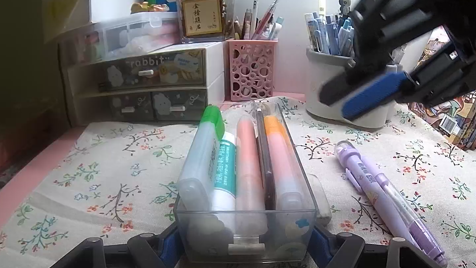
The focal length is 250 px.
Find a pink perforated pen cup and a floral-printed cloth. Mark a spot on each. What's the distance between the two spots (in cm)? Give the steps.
Pink perforated pen cup: pixel (252, 73), depth: about 35.6 cm
Floral-printed cloth: pixel (116, 182), depth: about 20.1 cm
Gap in the image plane: about 19.9 cm
Depth gap = 35.6 - 20.1 = 15.5 cm
Total distance = sqrt(gap in the image plane^2 + depth gap^2) = sqrt(19.9^2 + 15.5^2) = 25.2 cm
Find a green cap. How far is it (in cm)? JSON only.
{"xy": [211, 115], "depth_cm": 17.5}
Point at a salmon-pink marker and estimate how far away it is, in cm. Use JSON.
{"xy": [248, 162], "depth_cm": 15.2}
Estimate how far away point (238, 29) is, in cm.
35.5
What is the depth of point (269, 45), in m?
0.328
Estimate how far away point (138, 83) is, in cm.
27.9
